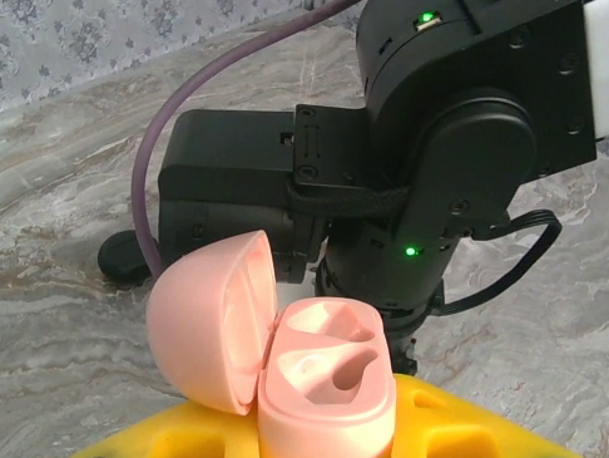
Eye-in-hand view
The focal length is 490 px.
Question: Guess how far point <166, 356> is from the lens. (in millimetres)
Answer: Depth: 71 mm.

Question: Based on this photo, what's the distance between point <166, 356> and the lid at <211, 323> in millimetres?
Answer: Around 10 mm.

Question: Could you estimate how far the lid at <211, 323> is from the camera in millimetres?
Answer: Maybe 66 mm.

